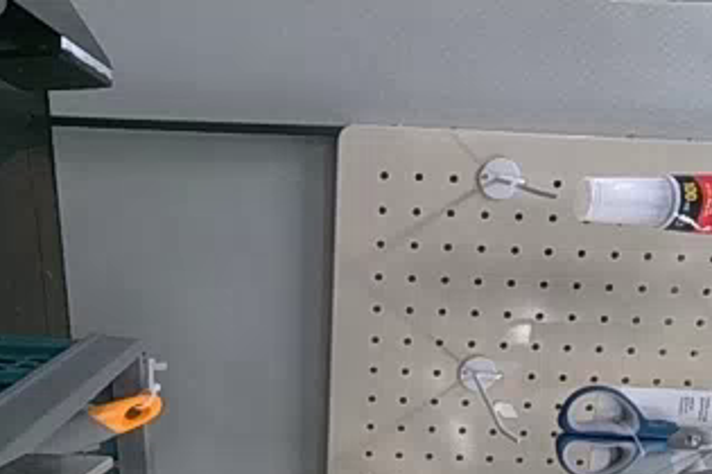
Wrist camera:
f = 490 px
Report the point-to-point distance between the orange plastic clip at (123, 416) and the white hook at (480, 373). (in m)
0.297m

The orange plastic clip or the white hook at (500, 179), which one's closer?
The orange plastic clip

